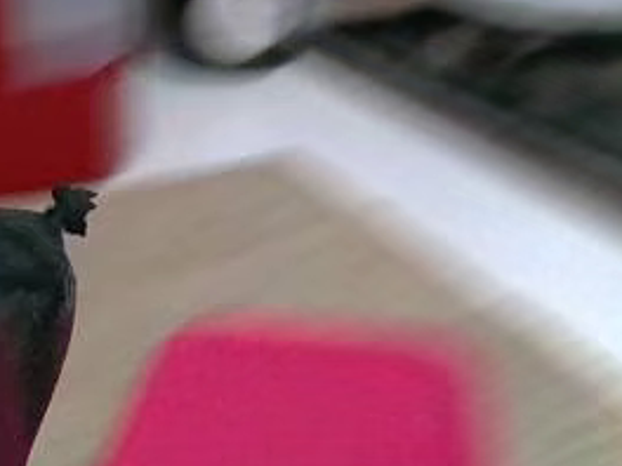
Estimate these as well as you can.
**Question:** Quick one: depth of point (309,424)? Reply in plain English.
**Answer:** It's about 17.0 centimetres away.

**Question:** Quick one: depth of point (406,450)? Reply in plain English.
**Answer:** It's about 16.5 centimetres away.

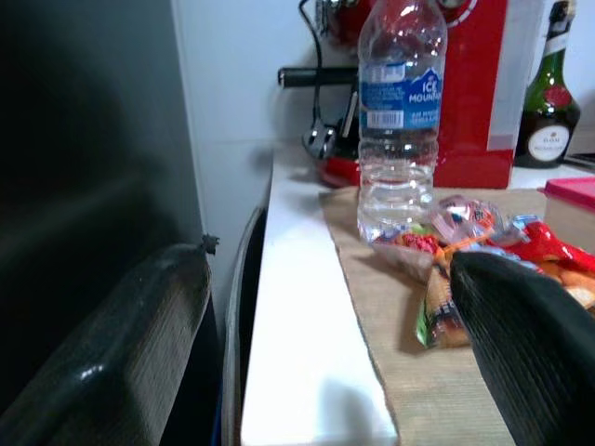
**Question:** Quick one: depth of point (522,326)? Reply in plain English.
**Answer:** It's about 6.9 centimetres away.

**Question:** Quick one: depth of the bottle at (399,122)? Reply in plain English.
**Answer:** It's about 27.7 centimetres away.

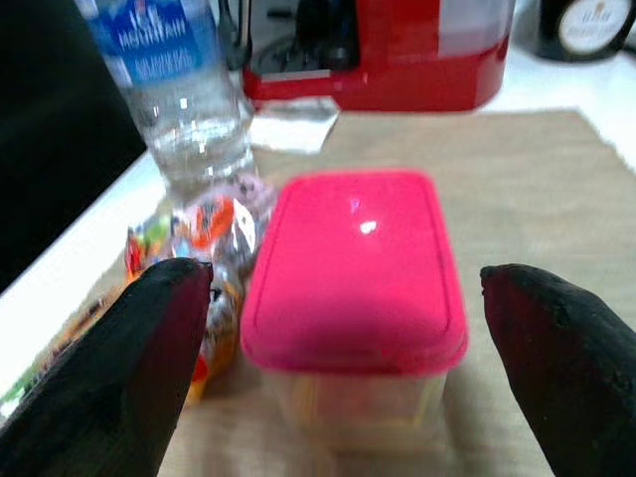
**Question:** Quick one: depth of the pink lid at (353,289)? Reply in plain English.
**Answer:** It's about 12.5 centimetres away.

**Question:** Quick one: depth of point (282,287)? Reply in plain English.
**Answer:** It's about 13.1 centimetres away.

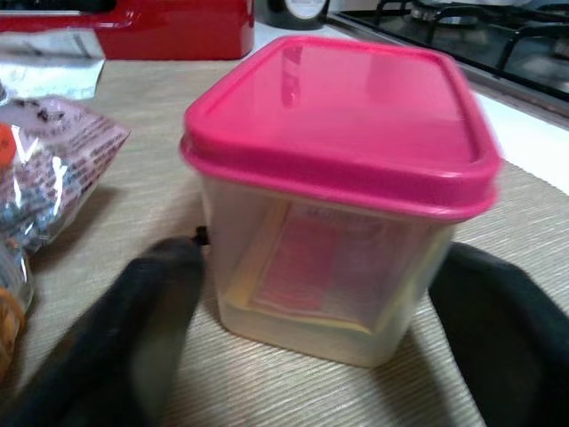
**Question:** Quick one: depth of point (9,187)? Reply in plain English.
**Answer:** It's about 10.0 centimetres away.

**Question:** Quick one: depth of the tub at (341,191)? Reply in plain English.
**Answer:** It's about 6.6 centimetres away.

